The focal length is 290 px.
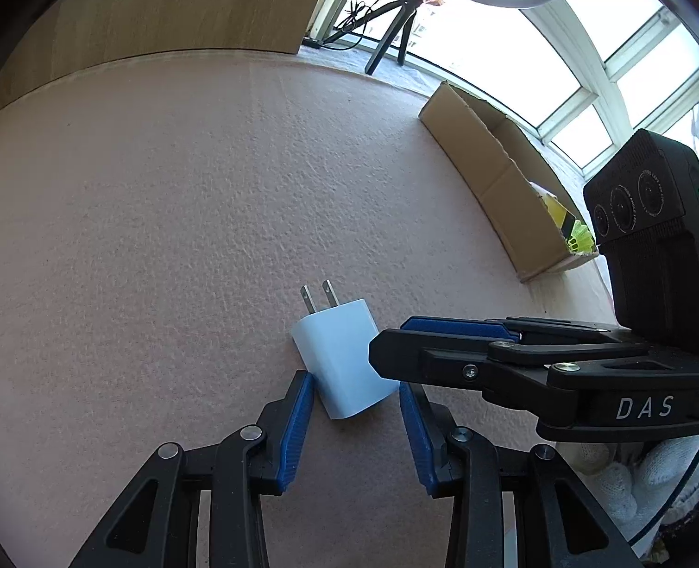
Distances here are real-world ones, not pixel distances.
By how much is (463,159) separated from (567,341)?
0.24 meters

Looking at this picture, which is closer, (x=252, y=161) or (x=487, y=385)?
(x=487, y=385)

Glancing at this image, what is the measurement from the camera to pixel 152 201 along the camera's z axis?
0.444ft

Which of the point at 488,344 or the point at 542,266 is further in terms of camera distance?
the point at 542,266

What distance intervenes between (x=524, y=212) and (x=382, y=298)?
0.583ft

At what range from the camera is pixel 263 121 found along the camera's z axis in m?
0.20

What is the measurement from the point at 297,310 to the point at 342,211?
7.8 cm

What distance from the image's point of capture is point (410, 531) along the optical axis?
0.11m

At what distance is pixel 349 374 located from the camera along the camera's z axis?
0.12m

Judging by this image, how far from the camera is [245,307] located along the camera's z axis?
13.3 centimetres

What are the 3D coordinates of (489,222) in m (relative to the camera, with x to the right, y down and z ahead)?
(0.145, -0.066, 0.268)

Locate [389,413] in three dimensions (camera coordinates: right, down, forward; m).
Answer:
(0.021, 0.068, 0.137)

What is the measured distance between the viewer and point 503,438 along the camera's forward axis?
0.513 ft

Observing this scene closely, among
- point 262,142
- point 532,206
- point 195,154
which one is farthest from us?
point 532,206

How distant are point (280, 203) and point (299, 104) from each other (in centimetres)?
14.0

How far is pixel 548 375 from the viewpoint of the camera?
0.06 metres

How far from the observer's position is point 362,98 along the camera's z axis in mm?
291

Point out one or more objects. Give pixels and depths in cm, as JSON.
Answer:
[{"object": "pink felt-covered table", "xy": [170, 219], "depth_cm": 13.6}, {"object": "open cardboard box", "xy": [494, 173], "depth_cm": 24.8}, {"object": "small white hard-plastic plug charger", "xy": [344, 361], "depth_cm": 11.7}]
